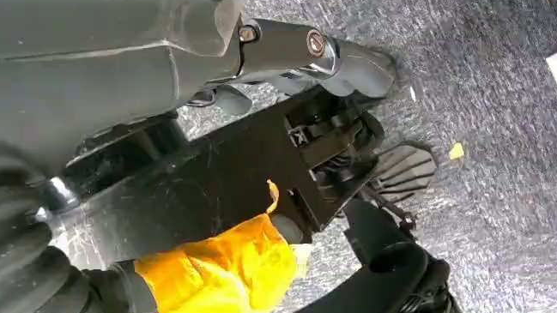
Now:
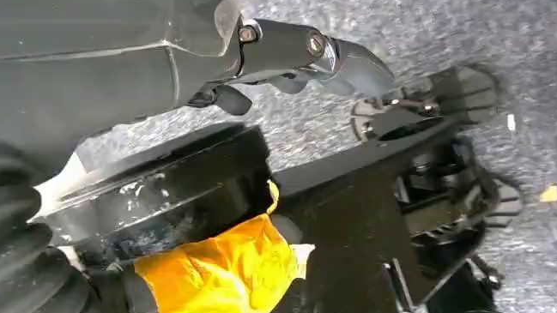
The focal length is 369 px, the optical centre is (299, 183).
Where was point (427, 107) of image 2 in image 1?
hidden
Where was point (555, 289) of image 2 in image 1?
[477, 235]
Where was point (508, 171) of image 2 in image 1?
[419, 137]
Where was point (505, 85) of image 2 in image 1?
[402, 61]
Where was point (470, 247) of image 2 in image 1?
[364, 175]
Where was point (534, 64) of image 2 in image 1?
[421, 40]
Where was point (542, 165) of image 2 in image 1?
[445, 127]
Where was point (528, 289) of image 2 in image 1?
[456, 240]
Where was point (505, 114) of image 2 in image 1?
[406, 87]
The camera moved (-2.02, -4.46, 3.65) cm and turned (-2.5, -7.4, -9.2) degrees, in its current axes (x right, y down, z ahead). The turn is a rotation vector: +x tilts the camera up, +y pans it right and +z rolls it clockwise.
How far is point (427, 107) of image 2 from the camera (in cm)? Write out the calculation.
In image 1: hidden, so can't triangulate
Depth by eye ≈ 52.6 cm
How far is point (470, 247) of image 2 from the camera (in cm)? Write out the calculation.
In image 1: (364, 175)
Lens distortion: small
With the camera's turn undone = (364, 175) rotated by (2.5, 7.4, 9.2) degrees = (416, 173)
Parallax in y = 173 - 247 = -74 px
Pixels from centre = 173 - 183 = -10 px
Depth = (focal length · move down - pixels from centre · move ahead) / parallax = (369 · (-4.46) - (-10) · 3.65) / (-74) = (-1645.74 - (-36.5)) / (-74) = -1609.24 / (-74) = 21.7 cm
